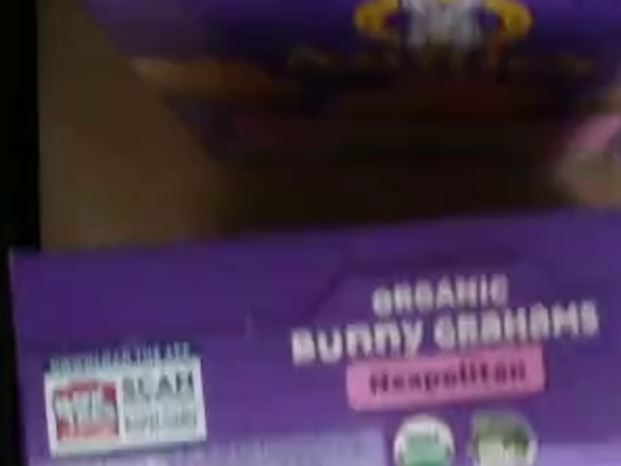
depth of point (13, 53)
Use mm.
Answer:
Approx. 400 millimeters
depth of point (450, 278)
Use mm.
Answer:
Approx. 202 millimeters
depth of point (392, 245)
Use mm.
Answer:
Approx. 203 millimeters
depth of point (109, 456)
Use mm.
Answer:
Approx. 204 millimeters
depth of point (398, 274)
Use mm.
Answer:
Approx. 203 millimeters
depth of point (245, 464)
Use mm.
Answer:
Approx. 202 millimeters
